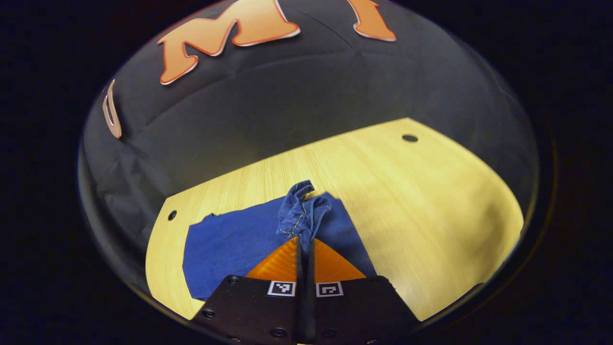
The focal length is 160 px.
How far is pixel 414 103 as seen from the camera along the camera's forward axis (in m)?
0.44

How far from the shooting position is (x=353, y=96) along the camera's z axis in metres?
0.39

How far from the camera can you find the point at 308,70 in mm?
312

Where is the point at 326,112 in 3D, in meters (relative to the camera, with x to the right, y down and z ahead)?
(0.064, -0.213, 0.422)

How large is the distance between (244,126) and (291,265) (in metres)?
0.41

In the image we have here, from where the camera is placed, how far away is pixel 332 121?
451mm

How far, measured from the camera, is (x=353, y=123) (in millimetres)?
471

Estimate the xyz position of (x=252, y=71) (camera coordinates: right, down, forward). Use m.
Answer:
(-0.132, -0.292, 0.280)

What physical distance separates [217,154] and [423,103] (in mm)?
839

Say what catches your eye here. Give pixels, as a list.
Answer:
- table (431,201)
- jeans (239,244)

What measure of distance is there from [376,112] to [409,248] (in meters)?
0.48

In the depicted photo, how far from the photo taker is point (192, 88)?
0.834 feet

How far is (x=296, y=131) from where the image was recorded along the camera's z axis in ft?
1.47

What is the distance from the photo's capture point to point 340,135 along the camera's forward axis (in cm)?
48.7

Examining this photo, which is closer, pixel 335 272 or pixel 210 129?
pixel 335 272

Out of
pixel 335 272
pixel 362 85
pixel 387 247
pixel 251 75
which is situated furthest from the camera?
pixel 362 85

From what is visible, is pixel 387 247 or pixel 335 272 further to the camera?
pixel 387 247

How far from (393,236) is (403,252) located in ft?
0.11
